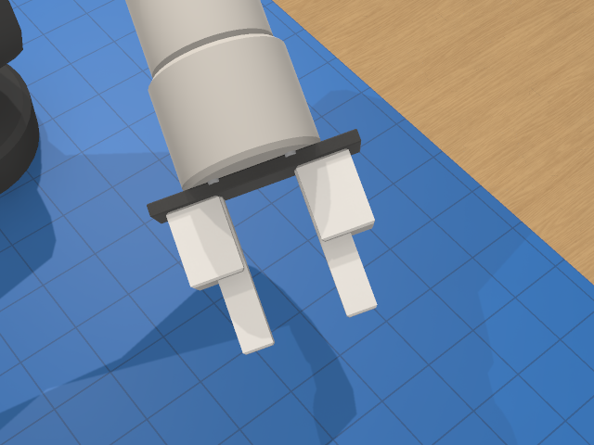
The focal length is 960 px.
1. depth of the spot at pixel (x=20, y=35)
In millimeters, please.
Approximately 531mm.
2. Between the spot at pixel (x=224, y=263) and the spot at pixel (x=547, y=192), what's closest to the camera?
The spot at pixel (x=224, y=263).
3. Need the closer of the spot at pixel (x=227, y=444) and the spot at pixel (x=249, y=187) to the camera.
The spot at pixel (x=249, y=187).
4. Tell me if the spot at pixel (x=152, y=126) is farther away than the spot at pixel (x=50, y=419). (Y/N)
Y.
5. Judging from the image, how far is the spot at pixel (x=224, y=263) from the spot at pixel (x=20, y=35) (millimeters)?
Approximately 217mm.
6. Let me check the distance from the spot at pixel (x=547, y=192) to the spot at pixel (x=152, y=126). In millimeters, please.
Approximately 1148mm.
